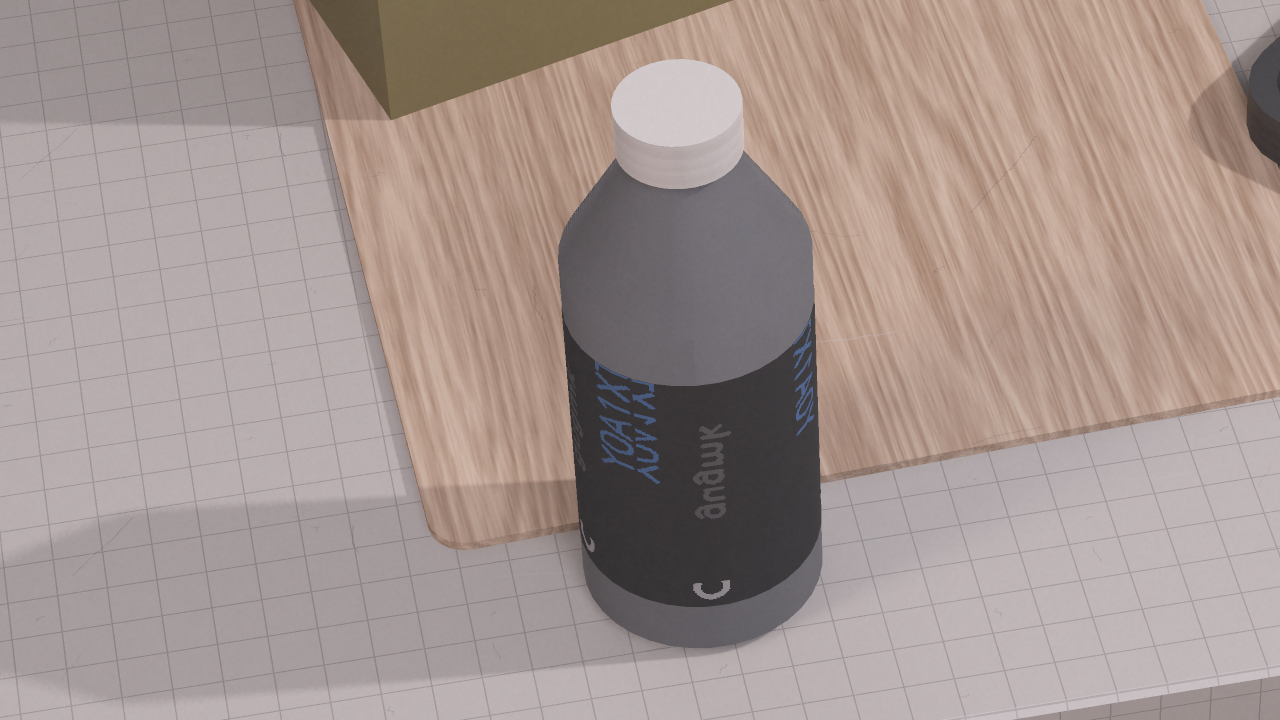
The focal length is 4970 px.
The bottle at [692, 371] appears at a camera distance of 1.2 meters.
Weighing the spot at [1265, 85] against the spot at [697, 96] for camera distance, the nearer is the spot at [697, 96].
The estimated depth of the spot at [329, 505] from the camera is 1.3 meters.
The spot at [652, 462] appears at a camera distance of 1.2 meters.
